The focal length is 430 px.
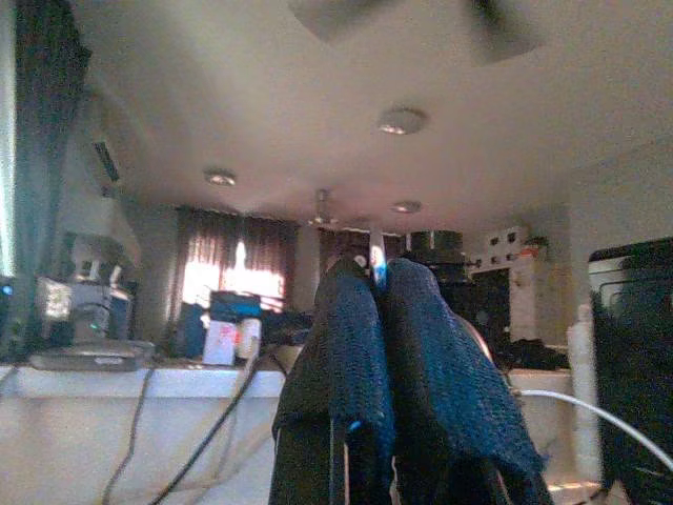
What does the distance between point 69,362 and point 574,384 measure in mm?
730

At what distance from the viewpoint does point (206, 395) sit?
55.1cm

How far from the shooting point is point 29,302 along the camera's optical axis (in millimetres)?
554

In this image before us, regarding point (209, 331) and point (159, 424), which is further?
point (209, 331)

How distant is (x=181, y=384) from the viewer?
54.5cm

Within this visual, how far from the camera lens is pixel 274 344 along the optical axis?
63.5cm

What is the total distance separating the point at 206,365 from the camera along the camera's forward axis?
0.593m

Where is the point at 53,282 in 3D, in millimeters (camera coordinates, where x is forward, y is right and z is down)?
(624, -423, 42)

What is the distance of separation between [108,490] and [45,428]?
0.341ft

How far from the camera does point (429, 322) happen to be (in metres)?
0.070

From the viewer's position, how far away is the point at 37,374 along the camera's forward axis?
1.640 ft

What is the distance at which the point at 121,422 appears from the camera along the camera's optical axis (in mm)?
519

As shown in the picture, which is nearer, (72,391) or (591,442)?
(72,391)

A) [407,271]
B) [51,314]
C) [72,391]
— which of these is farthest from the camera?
[51,314]

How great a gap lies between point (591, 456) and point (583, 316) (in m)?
0.215

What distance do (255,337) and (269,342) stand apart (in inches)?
1.86

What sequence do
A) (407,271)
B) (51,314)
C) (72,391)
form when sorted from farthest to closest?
1. (51,314)
2. (72,391)
3. (407,271)

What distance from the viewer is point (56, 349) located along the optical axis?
0.492 meters

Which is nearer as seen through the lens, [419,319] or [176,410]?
[419,319]

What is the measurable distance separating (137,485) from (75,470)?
7.1 cm

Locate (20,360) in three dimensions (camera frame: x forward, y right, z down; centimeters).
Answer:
(50.8, -38.4, 12.8)

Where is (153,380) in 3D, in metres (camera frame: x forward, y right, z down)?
(0.536, -0.236, 0.160)

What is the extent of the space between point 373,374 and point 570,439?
2.822 ft
